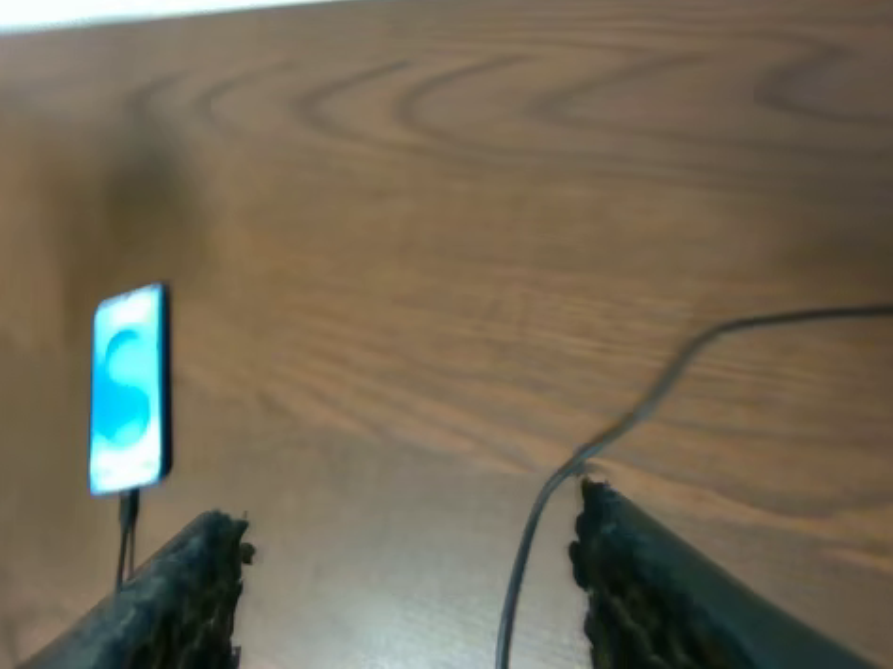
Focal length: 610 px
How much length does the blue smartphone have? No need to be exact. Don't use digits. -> One hundred fifty-nine millimetres.
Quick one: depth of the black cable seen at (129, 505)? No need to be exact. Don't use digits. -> Four hundred sixty-three millimetres.
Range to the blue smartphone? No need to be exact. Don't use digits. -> Four hundred seventy-one millimetres.
